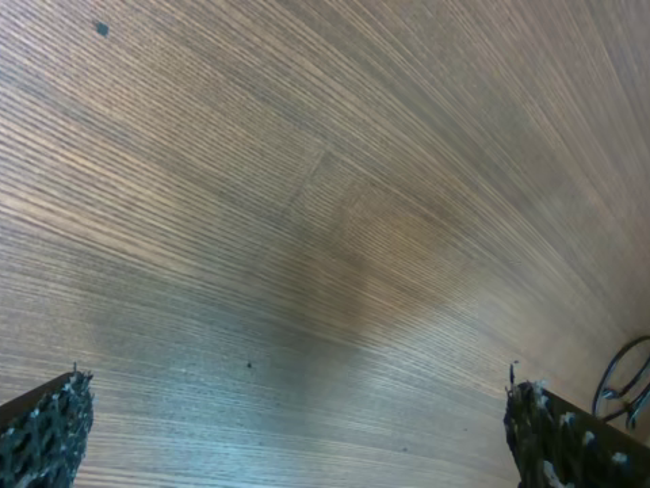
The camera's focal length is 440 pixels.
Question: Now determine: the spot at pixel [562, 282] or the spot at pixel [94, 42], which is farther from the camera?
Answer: spot at pixel [562, 282]

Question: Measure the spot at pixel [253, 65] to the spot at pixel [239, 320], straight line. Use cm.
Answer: 14

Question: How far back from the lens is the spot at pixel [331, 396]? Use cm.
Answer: 33

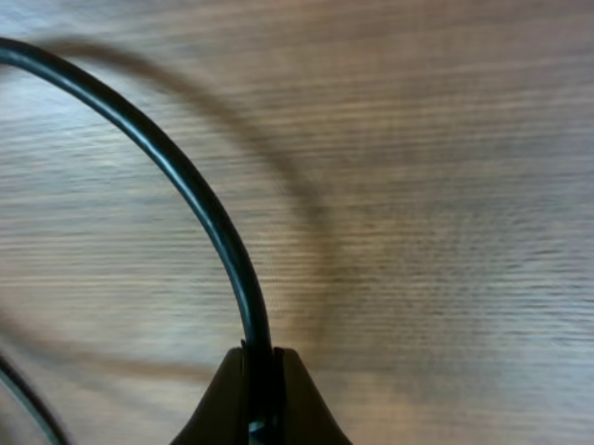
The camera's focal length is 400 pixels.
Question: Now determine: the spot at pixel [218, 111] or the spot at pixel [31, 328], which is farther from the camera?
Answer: spot at pixel [31, 328]

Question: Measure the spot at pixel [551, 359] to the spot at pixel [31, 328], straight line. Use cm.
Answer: 15

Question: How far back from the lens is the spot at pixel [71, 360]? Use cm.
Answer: 13

